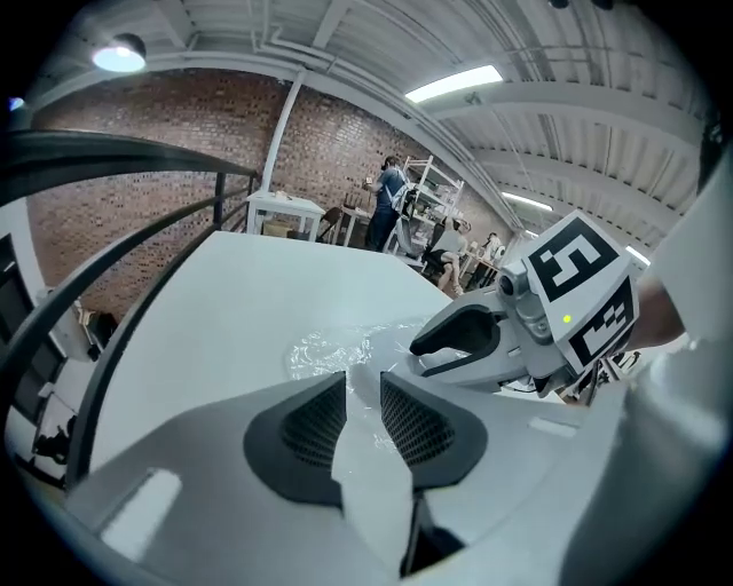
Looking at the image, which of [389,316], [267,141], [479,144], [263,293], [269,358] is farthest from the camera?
[479,144]

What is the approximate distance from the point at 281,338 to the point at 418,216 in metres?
2.944

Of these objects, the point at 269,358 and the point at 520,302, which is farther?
the point at 269,358

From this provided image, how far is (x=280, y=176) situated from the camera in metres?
2.079

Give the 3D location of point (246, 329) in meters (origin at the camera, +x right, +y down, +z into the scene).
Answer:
(-0.140, 0.047, 0.177)

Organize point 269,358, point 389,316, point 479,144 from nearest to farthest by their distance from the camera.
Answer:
point 269,358 → point 389,316 → point 479,144

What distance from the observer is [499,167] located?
279.9cm

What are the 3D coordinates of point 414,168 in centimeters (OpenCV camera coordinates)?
(86.8, -218.2, 269.0)

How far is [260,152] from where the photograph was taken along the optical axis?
1.780 metres

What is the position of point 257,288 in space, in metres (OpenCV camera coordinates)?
(-0.169, 0.000, 0.243)

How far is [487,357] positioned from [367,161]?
10.404 ft

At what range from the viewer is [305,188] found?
2324 millimetres

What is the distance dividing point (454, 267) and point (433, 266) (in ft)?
1.117

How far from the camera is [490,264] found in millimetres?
3199

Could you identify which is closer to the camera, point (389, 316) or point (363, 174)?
point (389, 316)

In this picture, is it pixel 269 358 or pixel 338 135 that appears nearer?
pixel 269 358

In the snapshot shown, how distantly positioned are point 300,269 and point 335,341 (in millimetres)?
193

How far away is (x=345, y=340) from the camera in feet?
0.729

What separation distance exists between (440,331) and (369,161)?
3.137 metres

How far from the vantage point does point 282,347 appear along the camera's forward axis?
17.7cm

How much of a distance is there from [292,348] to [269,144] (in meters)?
2.888

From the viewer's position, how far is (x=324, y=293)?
29.9 cm

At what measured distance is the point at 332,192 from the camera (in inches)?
99.67
